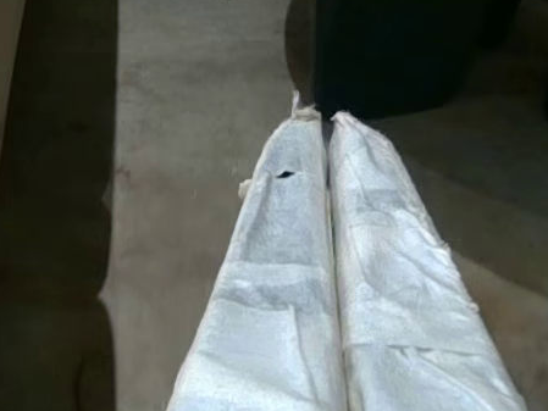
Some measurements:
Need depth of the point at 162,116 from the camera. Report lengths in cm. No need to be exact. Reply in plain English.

Roughly 113 cm from the viewpoint.

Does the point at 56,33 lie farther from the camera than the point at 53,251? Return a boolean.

true

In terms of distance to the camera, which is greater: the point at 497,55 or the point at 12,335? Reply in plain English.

The point at 497,55 sits farther back.

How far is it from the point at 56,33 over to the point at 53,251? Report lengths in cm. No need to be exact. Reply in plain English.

Straight line: 45 cm.

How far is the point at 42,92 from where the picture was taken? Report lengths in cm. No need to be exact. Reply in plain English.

Maybe 113 cm.

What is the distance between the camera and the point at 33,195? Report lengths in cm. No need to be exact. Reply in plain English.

Its depth is about 99 cm.

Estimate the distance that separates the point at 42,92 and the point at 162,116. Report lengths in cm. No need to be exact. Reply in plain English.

Straight line: 18 cm.

